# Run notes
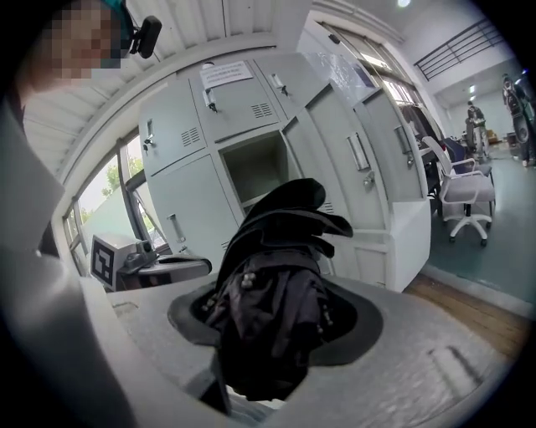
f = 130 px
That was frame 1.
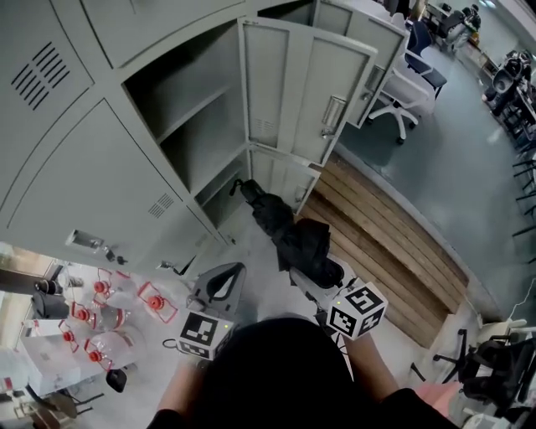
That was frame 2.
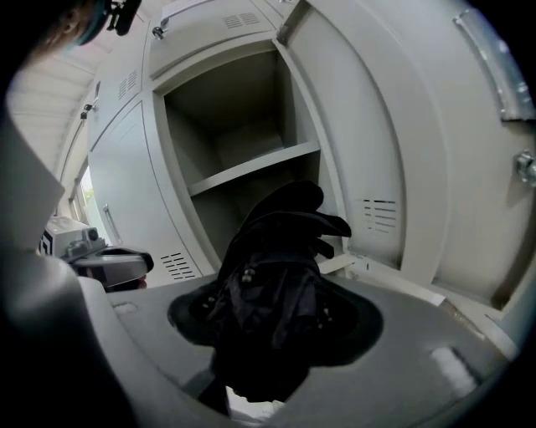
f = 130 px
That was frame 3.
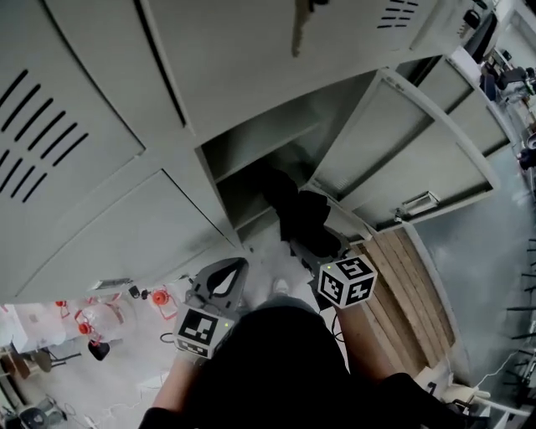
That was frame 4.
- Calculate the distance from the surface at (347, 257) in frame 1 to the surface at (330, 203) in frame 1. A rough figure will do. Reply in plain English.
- The real-world distance between the surface at (347, 257) in frame 1 and the surface at (330, 203) in frame 1 is approximately 21 cm.
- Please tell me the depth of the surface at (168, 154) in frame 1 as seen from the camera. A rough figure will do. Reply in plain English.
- Looking through the camera, the surface at (168, 154) in frame 1 is about 39 cm away.
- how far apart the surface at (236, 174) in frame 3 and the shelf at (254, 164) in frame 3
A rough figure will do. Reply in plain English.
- The 3D distance between the surface at (236, 174) in frame 3 and the shelf at (254, 164) in frame 3 comes to 4 cm.
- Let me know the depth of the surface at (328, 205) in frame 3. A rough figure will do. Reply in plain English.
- The camera is separated from the surface at (328, 205) in frame 3 by 28 cm.
